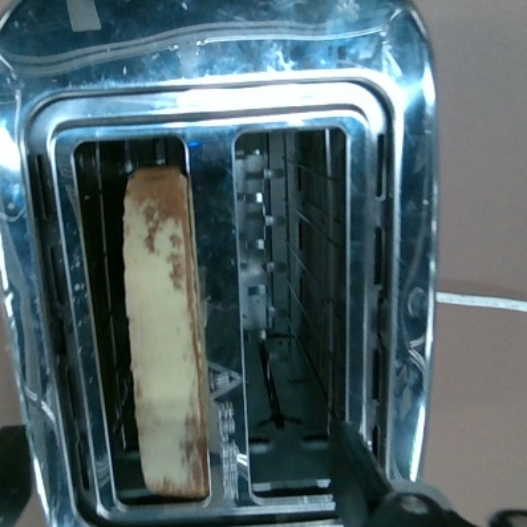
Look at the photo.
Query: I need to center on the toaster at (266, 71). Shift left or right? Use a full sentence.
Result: To reach the toaster, the hand has to go right.
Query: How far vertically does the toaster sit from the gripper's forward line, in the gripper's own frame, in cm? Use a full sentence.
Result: In the gripper's frame, the toaster sits relative to its pointing line, up or down, at 11.4cm up.
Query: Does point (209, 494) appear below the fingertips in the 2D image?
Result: Yes.
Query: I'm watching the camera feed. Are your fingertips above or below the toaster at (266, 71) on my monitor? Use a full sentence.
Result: The fingertips appear below the toaster at (266, 71) in the picture.
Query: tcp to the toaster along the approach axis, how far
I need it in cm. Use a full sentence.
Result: Measured along the approach axis, the fingertips are short of the toaster by 0.8cm.
